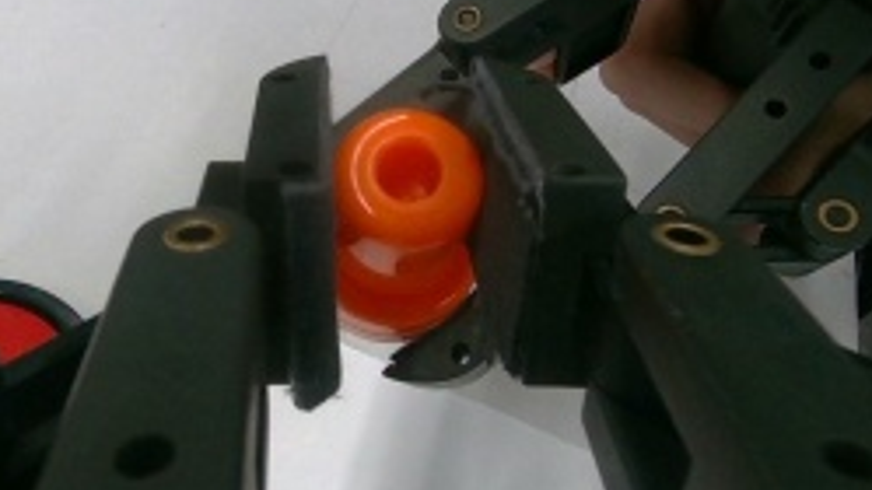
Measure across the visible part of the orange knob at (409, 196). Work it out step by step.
Physical size ≈ 3.4 cm
Edge pixels: (409, 110), (409, 334)
Apparent size = 334 − 110 = 224 px
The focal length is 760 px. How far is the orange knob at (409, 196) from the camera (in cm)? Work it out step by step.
Distance = focal length × physical size ÷ apparent size = 760 × 3.4 ÷ 224 = 11.5 cm
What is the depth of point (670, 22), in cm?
17.5
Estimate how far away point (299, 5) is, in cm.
29.9
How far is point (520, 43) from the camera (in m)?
0.137
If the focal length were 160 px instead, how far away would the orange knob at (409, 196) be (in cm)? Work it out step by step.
Distance = focal length × physical size ÷ apparent size = 160 × 3.4 ÷ 224 = 2.4 cm
